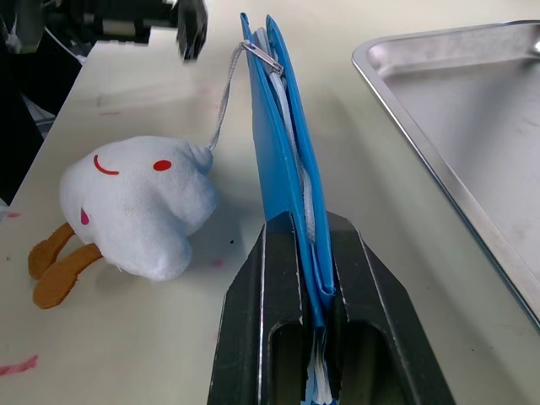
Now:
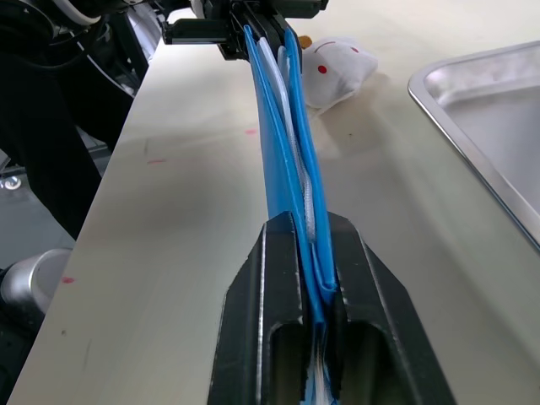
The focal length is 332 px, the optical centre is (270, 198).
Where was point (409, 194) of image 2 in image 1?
[346, 148]
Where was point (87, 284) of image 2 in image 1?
[33, 222]
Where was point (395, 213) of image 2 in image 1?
[332, 163]
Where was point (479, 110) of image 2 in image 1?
[414, 84]
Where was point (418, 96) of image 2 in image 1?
[360, 67]
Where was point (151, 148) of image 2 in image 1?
[104, 103]
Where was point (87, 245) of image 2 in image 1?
[34, 188]
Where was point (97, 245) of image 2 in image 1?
[45, 188]
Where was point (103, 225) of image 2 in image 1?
[51, 170]
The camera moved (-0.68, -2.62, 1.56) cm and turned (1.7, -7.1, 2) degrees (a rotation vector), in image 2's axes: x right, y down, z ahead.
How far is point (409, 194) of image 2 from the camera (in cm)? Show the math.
In image 1: (346, 148)
Lens distortion: small
Without the rotation = (346, 148) rotated by (-1.7, 7.1, -2) degrees = (389, 153)
Disparity in y = 153 − 194 = -41 px
Pixels from centre = 153 − 198 = -45 px
Depth = (focal length × move down − pixels from centre × move ahead) / disparity = (332 × (-2.62) − (-45) × 1.56) / (-41) = (-869.84 − (-70.2)) / (-41) = -799.64 / (-41) = 19.5 cm
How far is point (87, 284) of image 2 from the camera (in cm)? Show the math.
In image 1: (33, 222)
Lens distortion: small
Without the rotation = (33, 222) rotated by (-1.7, 7.1, -2) degrees = (91, 237)
Disparity in y = 237 − 284 = -47 px
Pixels from centre = 237 − 198 = 39 px
Depth = (focal length × move down − pixels from centre × move ahead) / disparity = (332 × (-2.62) − 39 × 1.56) / (-47) = (-869.84 − 60.84) / (-47) = -930.68 / (-47) = 19.8 cm
